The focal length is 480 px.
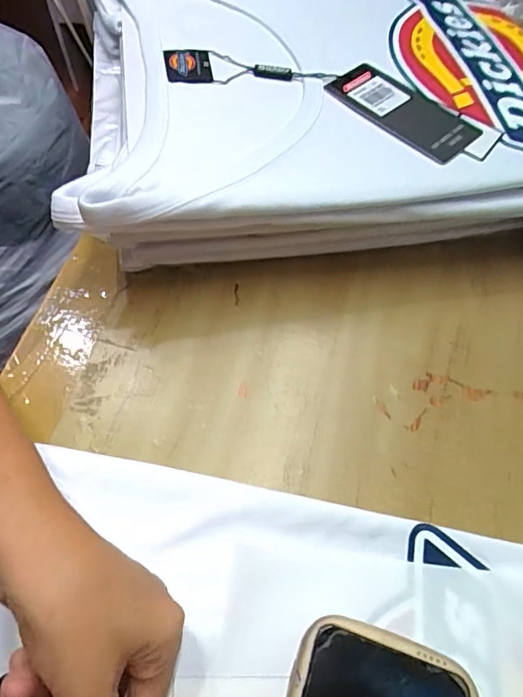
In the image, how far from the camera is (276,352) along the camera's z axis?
12.72 inches

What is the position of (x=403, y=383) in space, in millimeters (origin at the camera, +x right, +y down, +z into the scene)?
(94, 23, 317)

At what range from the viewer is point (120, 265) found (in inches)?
13.46

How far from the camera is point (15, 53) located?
613 millimetres

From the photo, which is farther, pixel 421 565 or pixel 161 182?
pixel 161 182

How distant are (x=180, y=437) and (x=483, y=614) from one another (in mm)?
186

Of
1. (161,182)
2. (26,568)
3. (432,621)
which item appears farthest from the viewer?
(161,182)

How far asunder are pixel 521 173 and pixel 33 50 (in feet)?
2.115

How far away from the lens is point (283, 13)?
1.483ft

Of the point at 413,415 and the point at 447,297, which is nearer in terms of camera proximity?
the point at 413,415

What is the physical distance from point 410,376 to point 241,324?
0.119 metres

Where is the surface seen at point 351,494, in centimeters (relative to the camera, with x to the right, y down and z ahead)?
(5.2, 8.5, 28.2)

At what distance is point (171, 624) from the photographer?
20.2cm

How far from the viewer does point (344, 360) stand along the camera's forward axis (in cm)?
32.4

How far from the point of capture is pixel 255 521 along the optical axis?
9.95 inches

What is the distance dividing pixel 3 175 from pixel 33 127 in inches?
3.30

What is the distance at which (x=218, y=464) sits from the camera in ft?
0.943

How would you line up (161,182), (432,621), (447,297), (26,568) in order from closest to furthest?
(26,568) → (432,621) → (161,182) → (447,297)

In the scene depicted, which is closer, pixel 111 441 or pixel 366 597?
pixel 366 597

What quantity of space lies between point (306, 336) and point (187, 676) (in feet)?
0.665

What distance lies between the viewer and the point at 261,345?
0.326 meters

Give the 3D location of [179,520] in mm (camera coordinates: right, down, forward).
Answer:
(-43, 90, 252)

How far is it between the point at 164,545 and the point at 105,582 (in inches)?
2.76
